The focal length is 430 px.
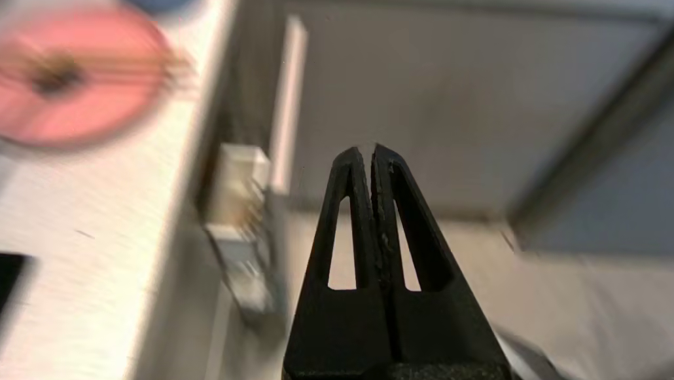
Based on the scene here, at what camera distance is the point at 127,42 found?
47.2 cm

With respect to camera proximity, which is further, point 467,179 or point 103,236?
point 467,179

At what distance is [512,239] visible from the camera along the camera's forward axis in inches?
50.70

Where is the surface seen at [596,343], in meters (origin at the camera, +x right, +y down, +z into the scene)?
(0.720, 0.426, 1.202)

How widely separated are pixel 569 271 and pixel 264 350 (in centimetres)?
90.5

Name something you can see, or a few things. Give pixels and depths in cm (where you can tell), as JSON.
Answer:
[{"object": "plate", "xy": [103, 105], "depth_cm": 43.0}, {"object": "rack", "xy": [239, 225]}]

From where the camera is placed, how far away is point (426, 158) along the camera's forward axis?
1.076 meters

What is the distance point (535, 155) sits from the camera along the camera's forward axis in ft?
3.508

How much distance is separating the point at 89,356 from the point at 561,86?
35.74 inches

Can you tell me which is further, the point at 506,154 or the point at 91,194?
the point at 506,154

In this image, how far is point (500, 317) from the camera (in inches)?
47.12

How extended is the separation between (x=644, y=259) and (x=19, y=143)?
1.555 meters

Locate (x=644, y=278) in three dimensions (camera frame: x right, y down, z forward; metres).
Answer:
(0.915, 0.261, 1.284)

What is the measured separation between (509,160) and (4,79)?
3.367 feet

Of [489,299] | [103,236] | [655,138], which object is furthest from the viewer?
[489,299]

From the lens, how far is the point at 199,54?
497mm

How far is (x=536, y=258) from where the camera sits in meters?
1.272

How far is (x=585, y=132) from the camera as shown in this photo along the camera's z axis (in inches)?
36.92
